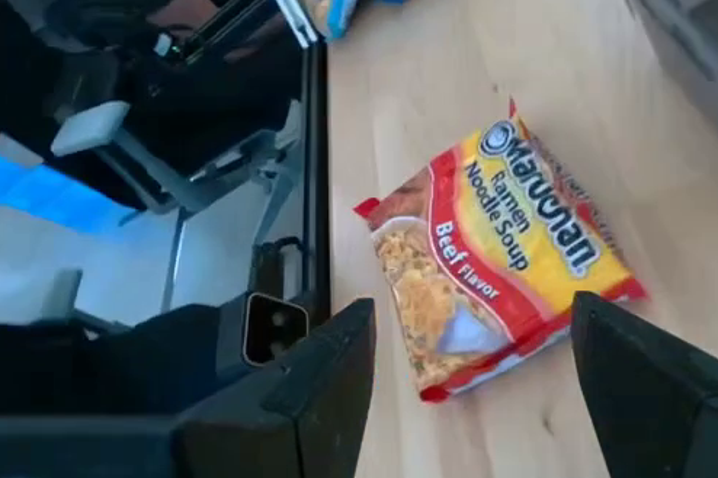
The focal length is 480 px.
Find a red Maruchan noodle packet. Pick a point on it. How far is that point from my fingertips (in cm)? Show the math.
Where the fingertips would meet: at (473, 321), depth ≈ 10.9 cm
Red Maruchan noodle packet: at (491, 237), depth ≈ 22.2 cm
Ahead = object depth - fingertip depth = 22.2 - 10.9 = 11.3 cm
Right of the fingertips ≈ 1.9 cm
Down from the fingertips ≈ -2.0 cm
Total distance = sqrt(ahead^2 + right^2 + down^2) = sqrt(11.3^2 + 1.9^2 + (-2.0)^2) = 11.6 cm
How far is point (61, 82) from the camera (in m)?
1.183
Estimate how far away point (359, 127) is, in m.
0.369
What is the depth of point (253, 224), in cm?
181.7
